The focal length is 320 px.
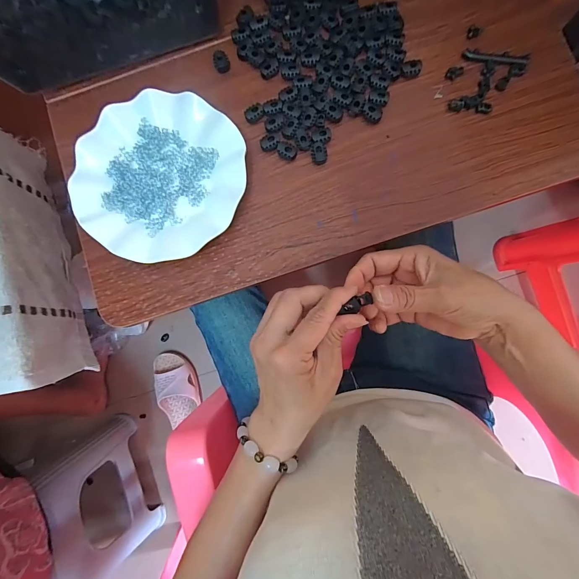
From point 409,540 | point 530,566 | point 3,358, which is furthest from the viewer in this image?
point 3,358

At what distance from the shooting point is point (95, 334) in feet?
2.604

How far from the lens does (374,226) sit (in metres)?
0.338

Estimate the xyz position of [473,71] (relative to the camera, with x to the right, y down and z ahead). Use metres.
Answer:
(0.201, -0.238, 0.344)

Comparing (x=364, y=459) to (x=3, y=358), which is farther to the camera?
(x=3, y=358)

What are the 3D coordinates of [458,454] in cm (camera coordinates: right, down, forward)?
(11.7, 11.4, 21.9)

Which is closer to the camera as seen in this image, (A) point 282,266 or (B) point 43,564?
(A) point 282,266

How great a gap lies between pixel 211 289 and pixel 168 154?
15.8 centimetres

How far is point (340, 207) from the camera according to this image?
345 millimetres

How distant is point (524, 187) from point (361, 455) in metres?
0.319

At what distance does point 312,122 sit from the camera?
34.6 cm

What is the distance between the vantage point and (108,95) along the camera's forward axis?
0.391 meters

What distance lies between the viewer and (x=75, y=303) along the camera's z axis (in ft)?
1.619

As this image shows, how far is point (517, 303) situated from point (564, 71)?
284 mm

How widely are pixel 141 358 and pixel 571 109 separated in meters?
0.933

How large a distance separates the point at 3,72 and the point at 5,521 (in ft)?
1.906

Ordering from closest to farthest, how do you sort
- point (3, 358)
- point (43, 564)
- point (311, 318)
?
point (311, 318)
point (3, 358)
point (43, 564)

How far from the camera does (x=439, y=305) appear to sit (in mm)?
238

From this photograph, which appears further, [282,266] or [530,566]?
[282,266]

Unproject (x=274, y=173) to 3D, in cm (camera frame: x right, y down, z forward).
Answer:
(-1.7, -12.9, 35.3)

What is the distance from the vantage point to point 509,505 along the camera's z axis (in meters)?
0.177

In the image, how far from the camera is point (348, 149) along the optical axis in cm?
34.8

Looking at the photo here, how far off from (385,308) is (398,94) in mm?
263
